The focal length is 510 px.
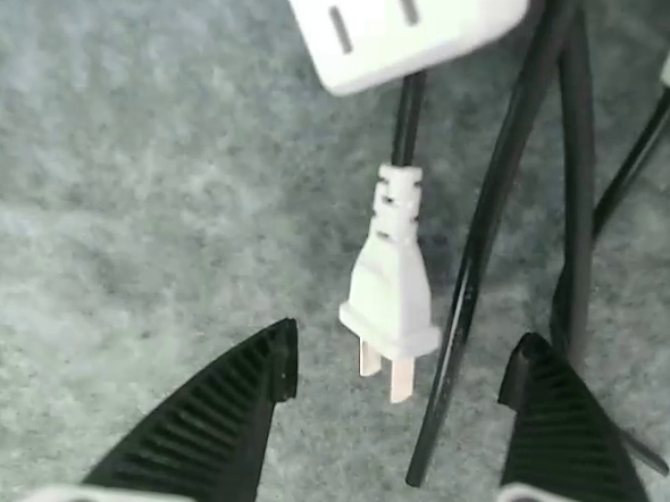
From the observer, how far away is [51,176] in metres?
0.115

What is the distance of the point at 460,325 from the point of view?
0.419ft

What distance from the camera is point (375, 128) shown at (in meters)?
0.107

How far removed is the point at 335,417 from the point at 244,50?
0.099 m

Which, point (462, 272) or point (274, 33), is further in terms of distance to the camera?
point (462, 272)

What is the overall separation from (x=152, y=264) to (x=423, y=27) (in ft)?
0.275

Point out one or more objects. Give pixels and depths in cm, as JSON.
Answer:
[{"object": "white plug", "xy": [391, 283], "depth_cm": 10.8}]

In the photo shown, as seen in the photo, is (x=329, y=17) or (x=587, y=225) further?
(x=587, y=225)

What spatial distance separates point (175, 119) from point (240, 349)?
0.051 metres

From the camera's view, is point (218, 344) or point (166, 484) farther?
point (218, 344)

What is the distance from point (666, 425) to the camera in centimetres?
14.2

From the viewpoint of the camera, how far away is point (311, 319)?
0.130 m

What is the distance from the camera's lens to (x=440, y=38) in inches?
2.86

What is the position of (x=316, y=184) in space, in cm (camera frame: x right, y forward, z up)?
(-0.4, 11.4, 1.5)

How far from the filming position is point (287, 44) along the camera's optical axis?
0.331 ft

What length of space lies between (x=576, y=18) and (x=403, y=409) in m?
0.103

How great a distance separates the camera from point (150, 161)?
113 millimetres

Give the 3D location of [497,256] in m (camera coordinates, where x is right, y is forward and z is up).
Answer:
(0.038, 0.119, -0.001)
